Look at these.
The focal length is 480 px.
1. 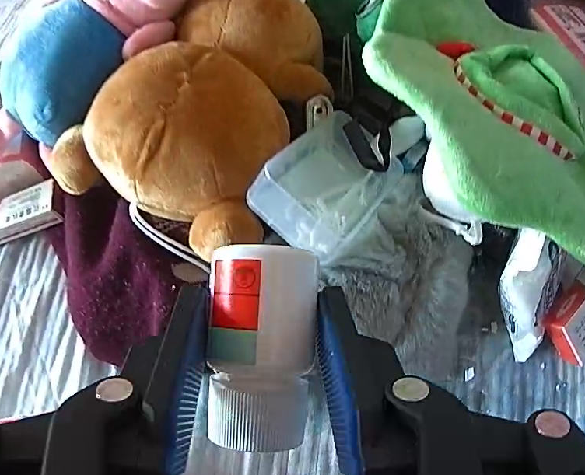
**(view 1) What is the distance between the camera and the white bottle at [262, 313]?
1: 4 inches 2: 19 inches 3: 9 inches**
1

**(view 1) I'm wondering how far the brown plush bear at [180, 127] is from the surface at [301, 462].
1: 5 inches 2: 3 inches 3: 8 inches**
3

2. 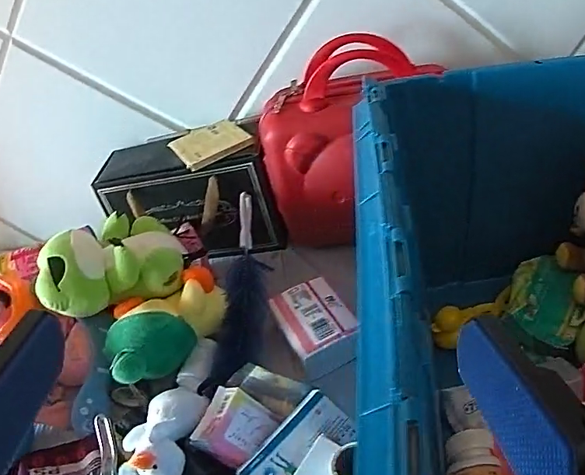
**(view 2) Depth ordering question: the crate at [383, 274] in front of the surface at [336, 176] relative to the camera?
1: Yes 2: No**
1

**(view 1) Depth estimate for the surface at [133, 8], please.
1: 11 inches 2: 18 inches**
1

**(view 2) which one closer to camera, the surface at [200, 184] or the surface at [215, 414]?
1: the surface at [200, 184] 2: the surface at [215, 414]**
2

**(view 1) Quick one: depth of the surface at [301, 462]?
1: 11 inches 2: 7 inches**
1

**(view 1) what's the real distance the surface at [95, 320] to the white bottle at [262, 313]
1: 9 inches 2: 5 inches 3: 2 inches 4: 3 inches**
1

